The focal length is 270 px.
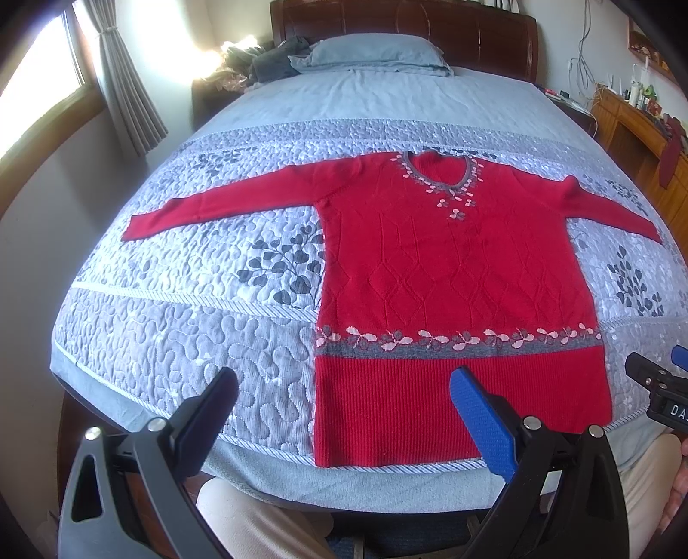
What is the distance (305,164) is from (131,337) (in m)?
0.463

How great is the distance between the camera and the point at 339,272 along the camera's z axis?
1.084 feet

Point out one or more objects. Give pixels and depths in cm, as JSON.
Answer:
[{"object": "red sweater", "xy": [452, 275], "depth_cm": 31.6}, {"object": "quilted bed", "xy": [206, 326], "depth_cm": 29.6}]

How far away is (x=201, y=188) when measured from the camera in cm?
49.6

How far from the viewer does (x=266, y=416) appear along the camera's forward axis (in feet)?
0.779

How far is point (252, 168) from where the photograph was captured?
0.518 metres

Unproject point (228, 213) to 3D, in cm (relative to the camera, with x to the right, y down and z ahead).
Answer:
(-20.5, -14.1, 42.8)

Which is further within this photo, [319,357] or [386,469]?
[319,357]

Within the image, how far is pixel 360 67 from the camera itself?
97.2cm

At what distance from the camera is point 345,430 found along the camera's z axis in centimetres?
22.5

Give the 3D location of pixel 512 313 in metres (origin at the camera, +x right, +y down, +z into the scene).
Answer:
(0.205, 0.026, 0.273)

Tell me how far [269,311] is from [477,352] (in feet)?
0.789

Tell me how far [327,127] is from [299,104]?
286 millimetres

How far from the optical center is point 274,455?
8.81 inches

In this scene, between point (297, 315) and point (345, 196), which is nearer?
point (297, 315)

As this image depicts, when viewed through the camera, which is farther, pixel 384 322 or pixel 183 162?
pixel 183 162

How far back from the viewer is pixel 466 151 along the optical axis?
526 millimetres

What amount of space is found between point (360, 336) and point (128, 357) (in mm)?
323
